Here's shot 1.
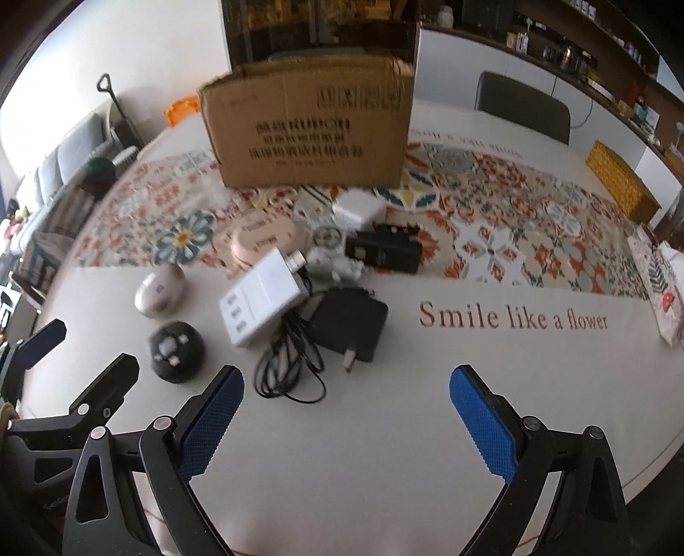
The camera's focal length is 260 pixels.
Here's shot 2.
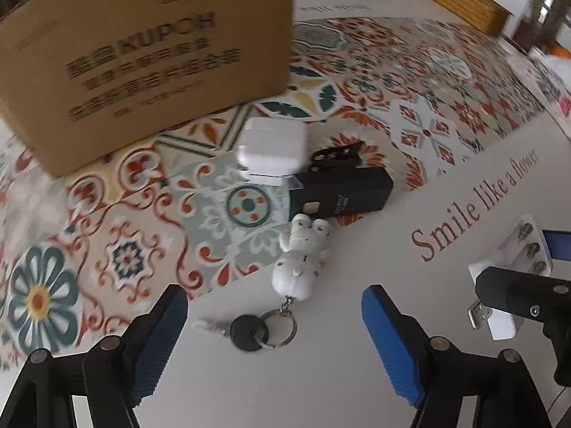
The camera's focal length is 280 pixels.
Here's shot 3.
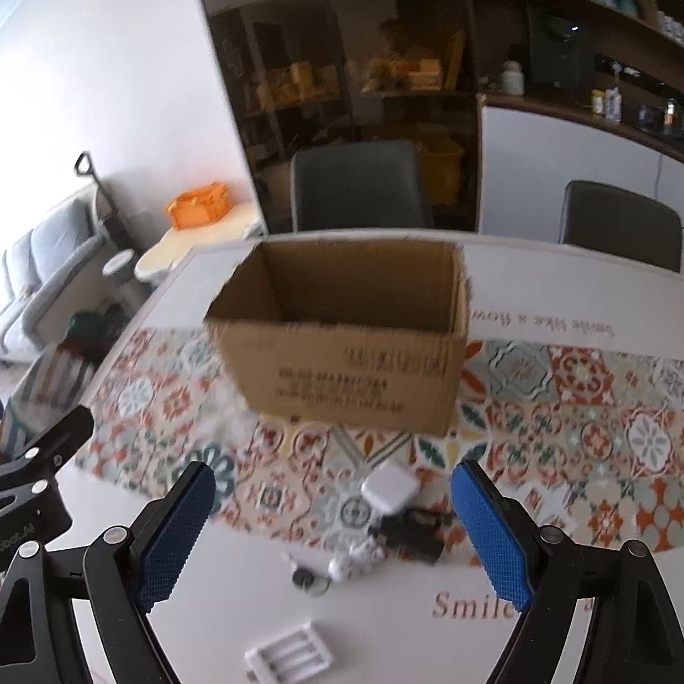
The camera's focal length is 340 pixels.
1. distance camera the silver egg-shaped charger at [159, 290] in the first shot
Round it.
The silver egg-shaped charger at [159, 290] in the first shot sits about 21 centimeters away.
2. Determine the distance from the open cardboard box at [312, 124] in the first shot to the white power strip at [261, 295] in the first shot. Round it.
My estimate is 19 centimeters.
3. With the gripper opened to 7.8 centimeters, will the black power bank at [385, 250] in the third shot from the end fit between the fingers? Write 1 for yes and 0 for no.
1
